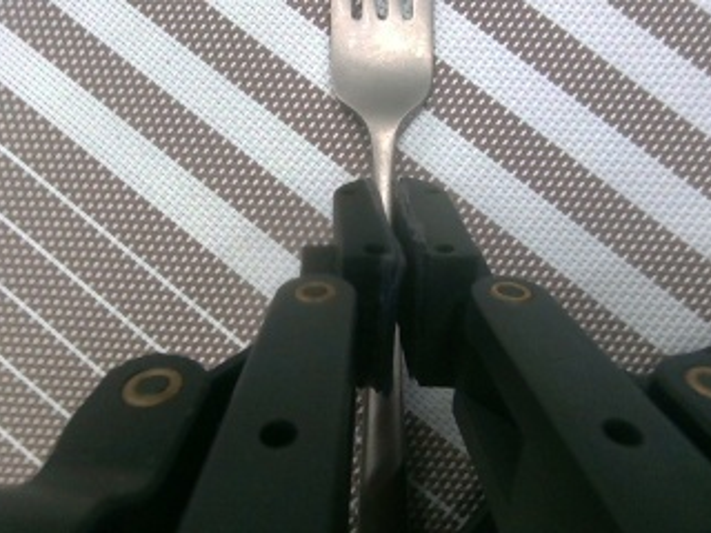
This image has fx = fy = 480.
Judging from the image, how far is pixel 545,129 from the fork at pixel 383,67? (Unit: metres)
0.039 m

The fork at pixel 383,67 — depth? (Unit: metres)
0.108 m

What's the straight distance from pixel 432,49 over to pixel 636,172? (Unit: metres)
0.054 m

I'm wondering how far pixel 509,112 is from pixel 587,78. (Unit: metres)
0.019 m

